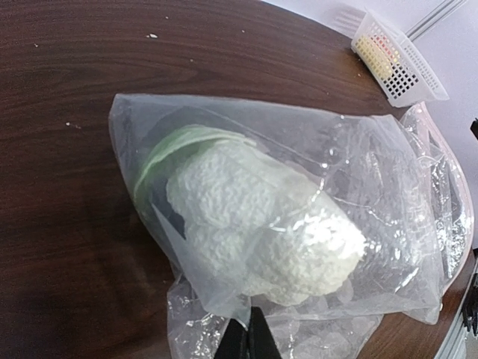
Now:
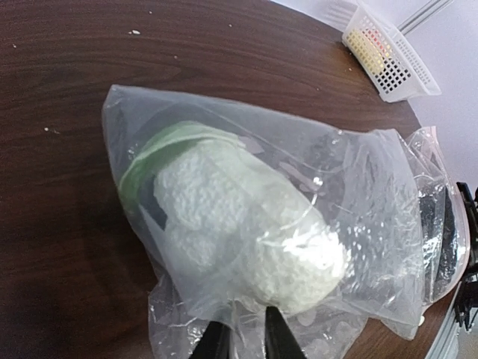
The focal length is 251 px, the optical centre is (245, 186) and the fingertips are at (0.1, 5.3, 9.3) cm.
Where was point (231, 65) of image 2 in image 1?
[245, 69]
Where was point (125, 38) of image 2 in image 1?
[143, 41]
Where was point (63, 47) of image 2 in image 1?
[85, 48]
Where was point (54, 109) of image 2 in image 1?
[75, 105]
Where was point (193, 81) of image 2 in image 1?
[209, 83]
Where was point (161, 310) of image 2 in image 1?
[179, 307]
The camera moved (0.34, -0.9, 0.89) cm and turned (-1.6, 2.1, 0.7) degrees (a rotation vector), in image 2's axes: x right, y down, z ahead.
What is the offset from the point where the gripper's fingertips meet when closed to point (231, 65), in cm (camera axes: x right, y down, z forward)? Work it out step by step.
Match in image 1: (245, 69)
Lens distortion: too large to triangulate
Depth ≈ 26.3 cm
Right of the camera ≈ -1.5 cm
Down from the camera ≈ -13.8 cm
From the fingertips = (right, down, depth) − fingertips = (-1.5, -13.8, 26.3) − (0.1, 5.3, 9.3) = (-1.6, -19.1, 17.0) cm
Would the fingertips close on that exact spot? no
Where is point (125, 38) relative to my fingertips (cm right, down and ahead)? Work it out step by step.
Match in image 1: (143, 41)
Lens distortion: too large to triangulate
Depth ≈ 20.3 cm
Right of the camera ≈ -12.1 cm
Down from the camera ≈ -14.9 cm
From the fingertips = (right, down, depth) − fingertips = (-12.1, -14.9, 20.3) − (0.1, 5.3, 9.3) = (-12.2, -20.2, 11.0) cm
Would the fingertips close on that exact spot? no
